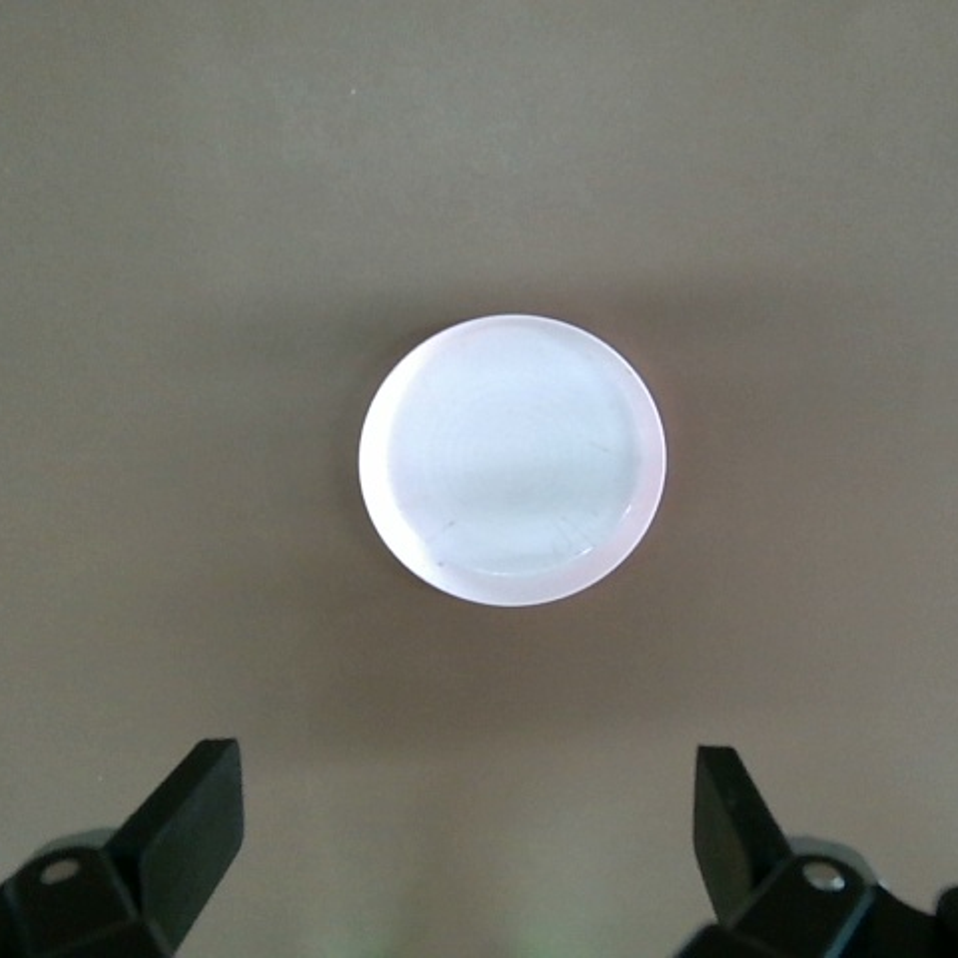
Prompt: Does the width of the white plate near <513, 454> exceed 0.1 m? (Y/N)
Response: Y

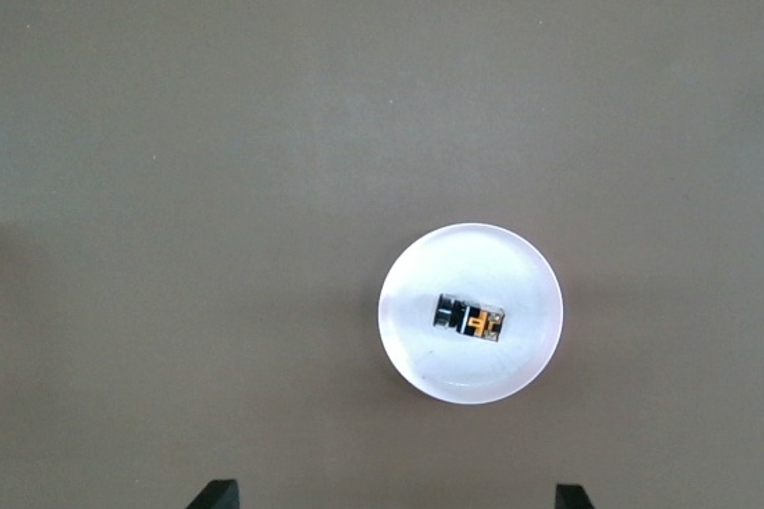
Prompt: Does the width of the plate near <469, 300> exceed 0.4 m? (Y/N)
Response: N

